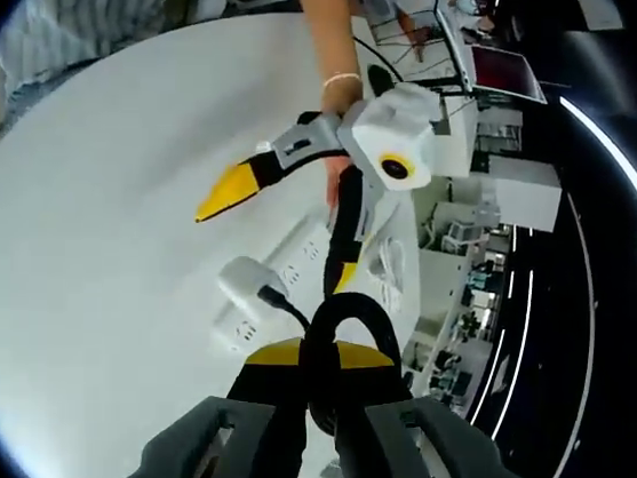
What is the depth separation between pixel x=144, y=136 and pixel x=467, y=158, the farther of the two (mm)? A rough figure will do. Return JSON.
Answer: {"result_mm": 1568}
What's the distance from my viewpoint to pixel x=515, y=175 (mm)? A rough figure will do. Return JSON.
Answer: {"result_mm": 3461}
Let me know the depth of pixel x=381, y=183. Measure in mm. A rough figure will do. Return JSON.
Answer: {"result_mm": 216}
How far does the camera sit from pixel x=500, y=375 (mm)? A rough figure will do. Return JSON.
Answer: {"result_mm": 3759}
